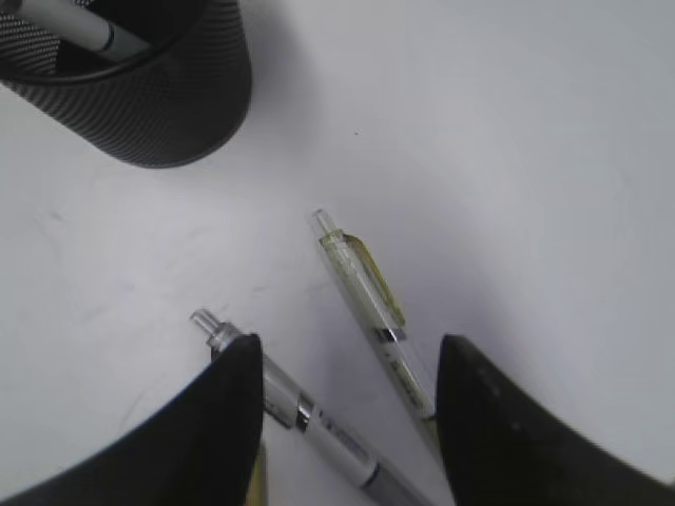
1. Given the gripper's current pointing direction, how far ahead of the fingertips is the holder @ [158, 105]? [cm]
Roughly 5.3 centimetres ahead of the tips.
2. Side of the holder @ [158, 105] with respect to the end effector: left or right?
I'm going with left.
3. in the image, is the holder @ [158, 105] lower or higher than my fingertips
In the image, the holder @ [158, 105] appears higher than the fingertips.
